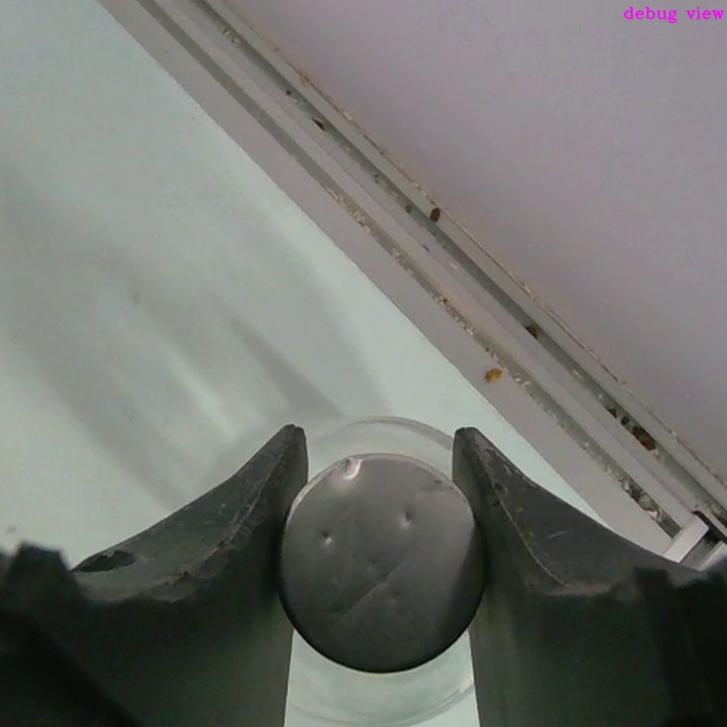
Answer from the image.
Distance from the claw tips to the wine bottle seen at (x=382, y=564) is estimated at 4.9 cm.
